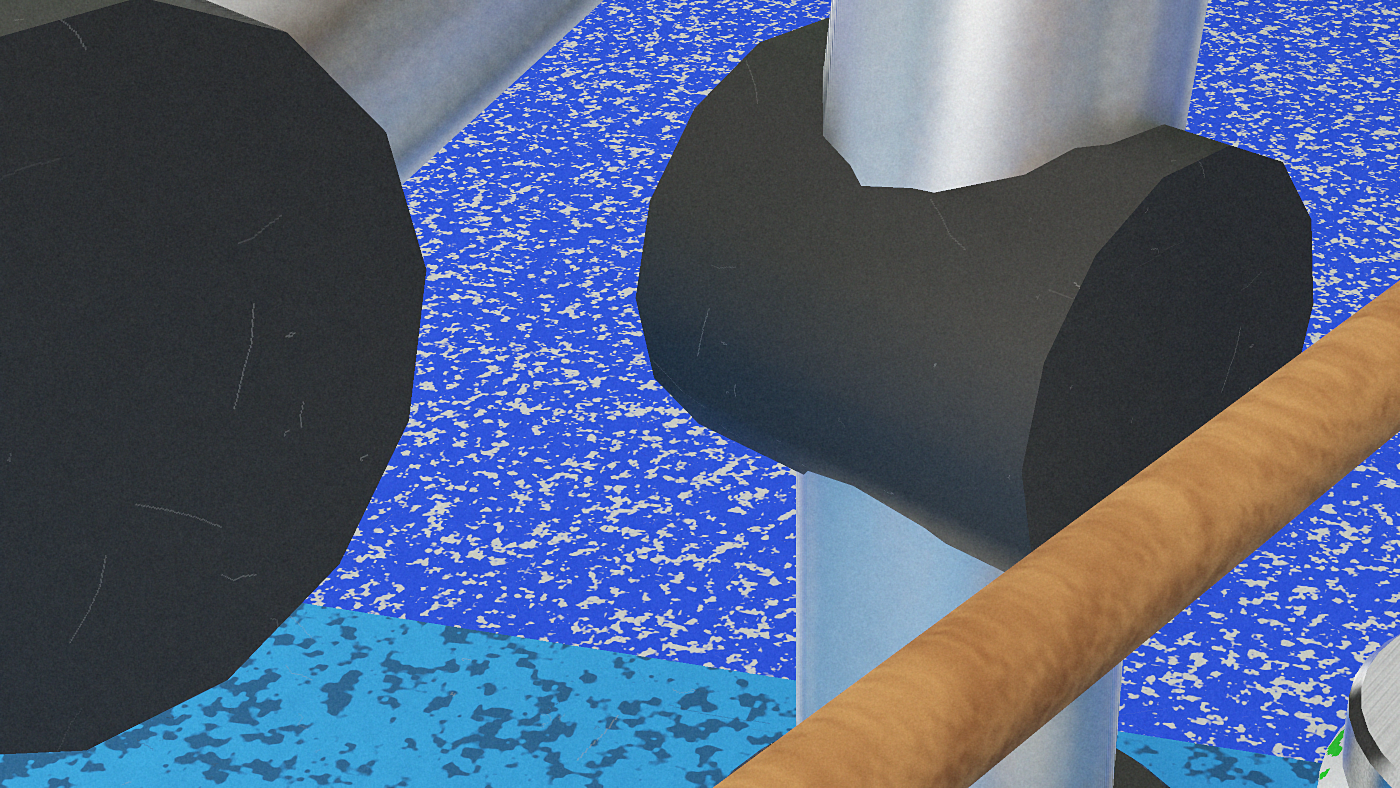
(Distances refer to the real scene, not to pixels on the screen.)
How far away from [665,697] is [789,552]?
140.2 centimetres

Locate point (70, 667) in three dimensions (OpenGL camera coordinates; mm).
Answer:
(-76, -33, -294)

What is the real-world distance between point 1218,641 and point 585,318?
800 mm

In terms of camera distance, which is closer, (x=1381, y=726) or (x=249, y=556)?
(x=249, y=556)

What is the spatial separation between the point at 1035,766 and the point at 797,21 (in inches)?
109.30

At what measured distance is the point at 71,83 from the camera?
266mm

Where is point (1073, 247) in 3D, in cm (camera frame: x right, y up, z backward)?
(6.7, 2.6, -43.3)

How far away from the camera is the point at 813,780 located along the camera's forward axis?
0.538 ft

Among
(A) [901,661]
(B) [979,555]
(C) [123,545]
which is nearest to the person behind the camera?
(A) [901,661]

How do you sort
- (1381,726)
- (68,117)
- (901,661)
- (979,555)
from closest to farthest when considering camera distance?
1. (901,661)
2. (68,117)
3. (1381,726)
4. (979,555)

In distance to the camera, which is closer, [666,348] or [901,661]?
[901,661]

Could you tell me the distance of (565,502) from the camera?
2158 millimetres

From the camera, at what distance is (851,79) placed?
46.4 cm

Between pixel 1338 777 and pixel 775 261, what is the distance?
144mm

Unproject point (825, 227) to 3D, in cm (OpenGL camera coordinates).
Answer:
(2.4, 3.2, -46.6)

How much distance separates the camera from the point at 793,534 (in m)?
2.104

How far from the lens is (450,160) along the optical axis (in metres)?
2.840

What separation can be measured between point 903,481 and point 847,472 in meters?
0.017

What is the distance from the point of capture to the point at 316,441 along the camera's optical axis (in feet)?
1.016

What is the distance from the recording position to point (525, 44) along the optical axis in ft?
1.118

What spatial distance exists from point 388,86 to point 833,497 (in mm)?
201

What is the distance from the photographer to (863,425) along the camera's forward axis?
0.466 metres
